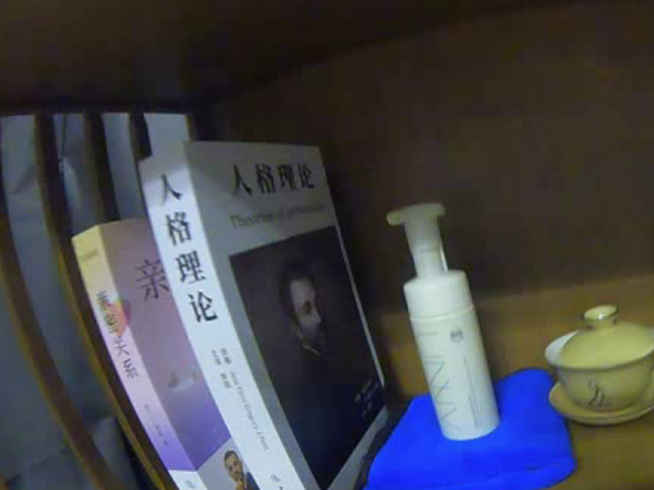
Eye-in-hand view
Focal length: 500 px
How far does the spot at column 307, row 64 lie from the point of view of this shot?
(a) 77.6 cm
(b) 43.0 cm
(b) 43.0 cm
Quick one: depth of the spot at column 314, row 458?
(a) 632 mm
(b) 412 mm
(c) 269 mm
(c) 269 mm
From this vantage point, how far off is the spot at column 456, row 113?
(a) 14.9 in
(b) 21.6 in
(a) 14.9 in
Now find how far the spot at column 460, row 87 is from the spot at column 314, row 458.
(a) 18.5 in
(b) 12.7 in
(b) 12.7 in
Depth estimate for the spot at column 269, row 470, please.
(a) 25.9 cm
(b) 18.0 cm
(a) 25.9 cm
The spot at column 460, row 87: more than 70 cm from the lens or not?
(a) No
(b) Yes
(a) No
